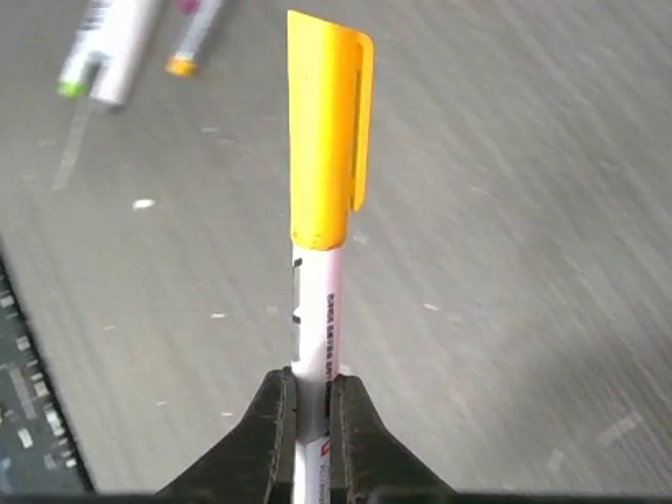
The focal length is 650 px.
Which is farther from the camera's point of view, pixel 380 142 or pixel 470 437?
pixel 380 142

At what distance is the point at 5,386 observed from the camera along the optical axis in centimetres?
39.9

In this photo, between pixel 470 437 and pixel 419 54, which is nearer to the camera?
pixel 470 437

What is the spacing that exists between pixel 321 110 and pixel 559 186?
0.162 meters

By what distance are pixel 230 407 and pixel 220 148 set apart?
0.428 ft

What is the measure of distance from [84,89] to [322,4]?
0.524ft

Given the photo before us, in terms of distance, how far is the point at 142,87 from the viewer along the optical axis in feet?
1.181

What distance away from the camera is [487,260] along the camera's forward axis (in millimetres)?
262

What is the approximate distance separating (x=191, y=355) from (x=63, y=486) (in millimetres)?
129

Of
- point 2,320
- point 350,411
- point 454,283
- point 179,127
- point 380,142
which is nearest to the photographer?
point 350,411

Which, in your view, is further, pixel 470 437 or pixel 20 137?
pixel 20 137

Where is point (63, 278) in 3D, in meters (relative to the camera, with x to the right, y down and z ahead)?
(-0.162, 0.016, 0.381)

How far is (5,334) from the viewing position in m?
0.402

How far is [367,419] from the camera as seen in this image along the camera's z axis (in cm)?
10.9

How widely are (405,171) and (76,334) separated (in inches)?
8.62

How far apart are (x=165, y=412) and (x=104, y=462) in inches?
2.20

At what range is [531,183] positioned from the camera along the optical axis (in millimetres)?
256

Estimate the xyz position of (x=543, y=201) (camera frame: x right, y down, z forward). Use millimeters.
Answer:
(80, -19, 253)

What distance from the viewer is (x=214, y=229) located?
1.079ft

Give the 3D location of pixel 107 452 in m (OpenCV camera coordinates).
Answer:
(-0.129, 0.113, 0.353)

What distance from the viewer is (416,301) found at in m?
0.274

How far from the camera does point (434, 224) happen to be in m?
0.274

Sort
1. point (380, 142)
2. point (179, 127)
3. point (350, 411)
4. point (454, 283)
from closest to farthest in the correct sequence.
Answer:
point (350, 411), point (454, 283), point (380, 142), point (179, 127)
